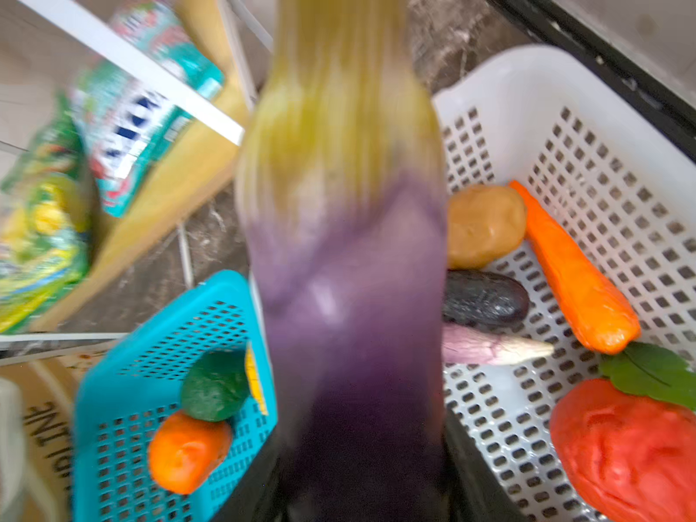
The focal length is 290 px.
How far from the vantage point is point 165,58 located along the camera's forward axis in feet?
0.707

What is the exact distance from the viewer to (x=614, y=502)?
14.3 centimetres

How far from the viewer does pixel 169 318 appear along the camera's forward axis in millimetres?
290

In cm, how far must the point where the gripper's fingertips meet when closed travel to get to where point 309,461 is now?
3.8

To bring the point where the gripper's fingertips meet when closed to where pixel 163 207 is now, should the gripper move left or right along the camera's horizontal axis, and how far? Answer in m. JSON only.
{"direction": "left", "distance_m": 0.141}

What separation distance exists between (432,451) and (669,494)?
161 mm

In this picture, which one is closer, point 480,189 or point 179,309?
point 480,189

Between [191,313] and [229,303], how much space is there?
3.6 cm

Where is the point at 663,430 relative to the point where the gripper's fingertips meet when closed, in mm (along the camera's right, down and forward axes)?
(154, 31, 41)

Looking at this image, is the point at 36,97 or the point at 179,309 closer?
the point at 179,309

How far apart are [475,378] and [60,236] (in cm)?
35.1

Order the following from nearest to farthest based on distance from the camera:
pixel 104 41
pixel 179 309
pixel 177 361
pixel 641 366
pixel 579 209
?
pixel 104 41 → pixel 641 366 → pixel 579 209 → pixel 179 309 → pixel 177 361

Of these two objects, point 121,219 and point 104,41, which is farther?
point 121,219

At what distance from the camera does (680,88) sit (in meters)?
0.247

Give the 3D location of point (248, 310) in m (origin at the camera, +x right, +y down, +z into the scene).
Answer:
(-0.081, 0.038, 0.247)

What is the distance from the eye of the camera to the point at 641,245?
16.3cm

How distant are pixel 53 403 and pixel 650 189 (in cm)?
57.4

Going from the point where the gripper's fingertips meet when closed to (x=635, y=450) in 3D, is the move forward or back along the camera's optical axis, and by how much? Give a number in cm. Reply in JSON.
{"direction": "forward", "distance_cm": 4.2}

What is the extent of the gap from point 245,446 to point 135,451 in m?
0.121

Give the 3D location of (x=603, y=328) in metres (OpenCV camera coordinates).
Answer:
(0.165, 0.041, 0.175)

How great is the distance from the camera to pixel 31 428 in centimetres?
33.3

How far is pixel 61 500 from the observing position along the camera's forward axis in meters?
0.302

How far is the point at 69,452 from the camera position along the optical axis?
0.333 meters

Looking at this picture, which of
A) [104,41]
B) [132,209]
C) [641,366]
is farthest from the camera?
[132,209]

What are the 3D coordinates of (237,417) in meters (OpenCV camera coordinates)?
(-0.129, 0.175, 0.359)

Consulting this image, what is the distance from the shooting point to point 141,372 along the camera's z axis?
351mm

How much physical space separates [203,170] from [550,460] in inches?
12.71
